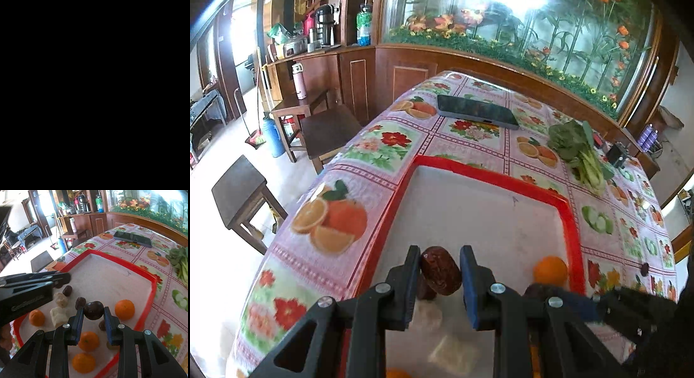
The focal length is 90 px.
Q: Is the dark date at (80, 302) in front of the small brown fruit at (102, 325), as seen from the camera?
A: nope
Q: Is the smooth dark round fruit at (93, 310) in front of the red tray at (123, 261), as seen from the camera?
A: yep
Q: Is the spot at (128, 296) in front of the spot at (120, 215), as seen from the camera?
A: yep
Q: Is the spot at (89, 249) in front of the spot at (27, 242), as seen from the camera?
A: yep
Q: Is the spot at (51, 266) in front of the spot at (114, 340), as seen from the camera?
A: nope
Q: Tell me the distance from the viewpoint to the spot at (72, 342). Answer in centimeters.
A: 6.3
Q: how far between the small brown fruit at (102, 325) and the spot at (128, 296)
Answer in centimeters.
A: 8.1
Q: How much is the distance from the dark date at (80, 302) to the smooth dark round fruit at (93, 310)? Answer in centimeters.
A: 5.8
